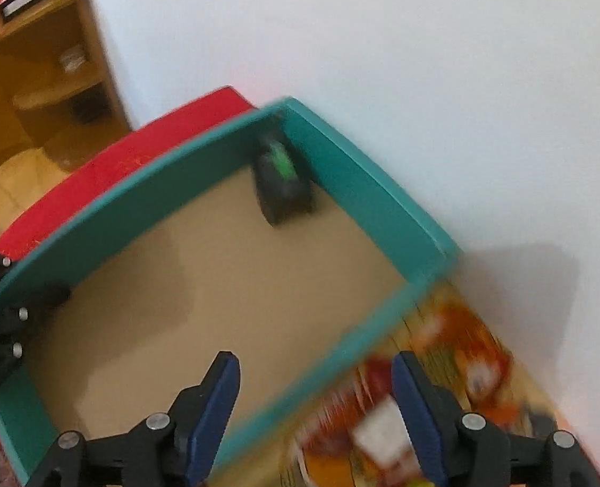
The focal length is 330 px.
From the viewpoint of this photo, point 281,161 is 9.2 in away.
Along the camera's viewing axis, point 355,72 is 7.8 in out.
The camera's distance to point 435,456 comes out to 2.5 in.
Of the two, point 78,128 and point 168,338, the one nearest the camera is point 168,338.
The estimated depth of point 363,480 from the camera is 6.5 in.
The camera sees point 348,429 at a depth of 7.2 in.
